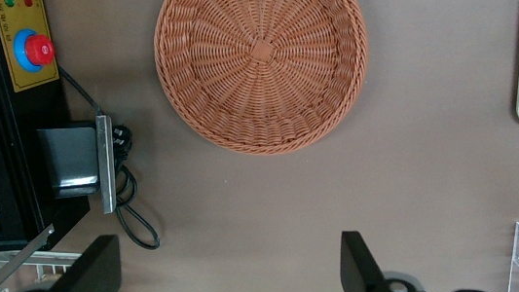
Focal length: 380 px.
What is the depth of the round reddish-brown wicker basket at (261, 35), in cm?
51.9
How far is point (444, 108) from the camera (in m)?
0.589
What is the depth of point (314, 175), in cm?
62.4
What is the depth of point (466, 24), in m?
0.554
